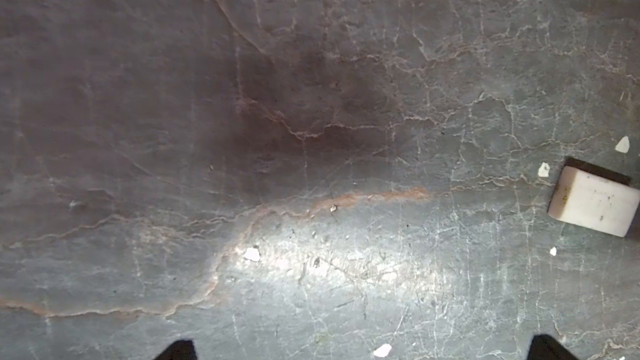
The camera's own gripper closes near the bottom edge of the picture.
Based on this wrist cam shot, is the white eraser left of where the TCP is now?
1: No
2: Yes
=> 1
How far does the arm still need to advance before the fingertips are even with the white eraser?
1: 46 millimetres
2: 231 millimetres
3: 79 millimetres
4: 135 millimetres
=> 3
